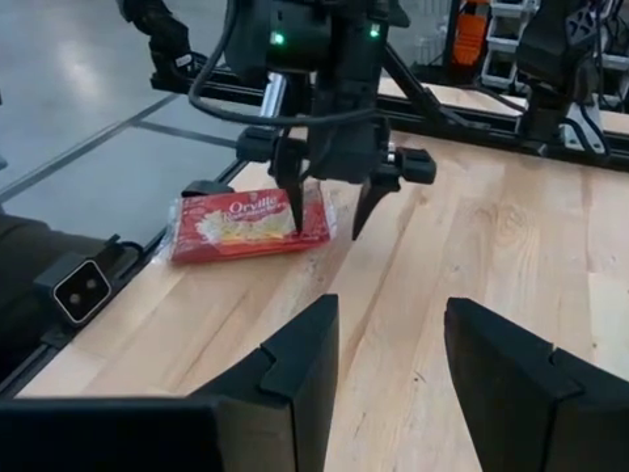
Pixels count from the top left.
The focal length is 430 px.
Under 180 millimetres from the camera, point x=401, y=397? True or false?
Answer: false
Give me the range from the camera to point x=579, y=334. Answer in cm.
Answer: 34.6 centimetres
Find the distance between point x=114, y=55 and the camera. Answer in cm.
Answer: 338.9 centimetres
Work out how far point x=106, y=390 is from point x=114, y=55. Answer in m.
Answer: 3.666 metres
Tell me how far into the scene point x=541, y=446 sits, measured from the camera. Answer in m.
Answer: 0.059 metres
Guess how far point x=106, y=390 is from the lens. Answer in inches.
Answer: 13.4 inches
